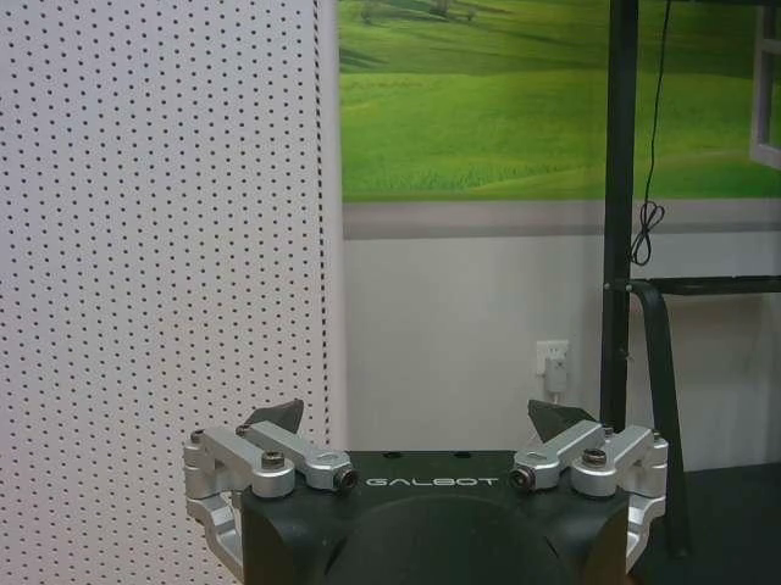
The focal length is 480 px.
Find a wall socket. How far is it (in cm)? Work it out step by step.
Location: (557, 350)
Endpoints: (536, 357), (568, 357)
Span in pixels = 568 - 536 = 32 px
Physical span: about 7.8 cm
Depth = focal length * physical span / span in pixels = 480 * 7.8 / 32 = 117.0 cm
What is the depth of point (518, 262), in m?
1.162
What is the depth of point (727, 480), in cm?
118.2
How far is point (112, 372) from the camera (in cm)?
56.5
